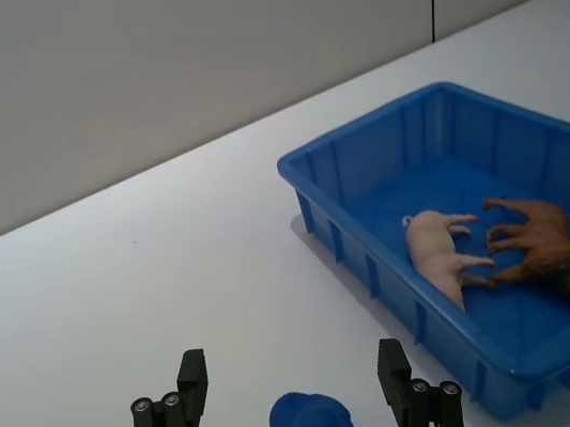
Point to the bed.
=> This image doesn't seem to have a bed in it.
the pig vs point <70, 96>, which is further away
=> Point <70, 96>.
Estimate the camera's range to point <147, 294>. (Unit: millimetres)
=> Around 367 millimeters.
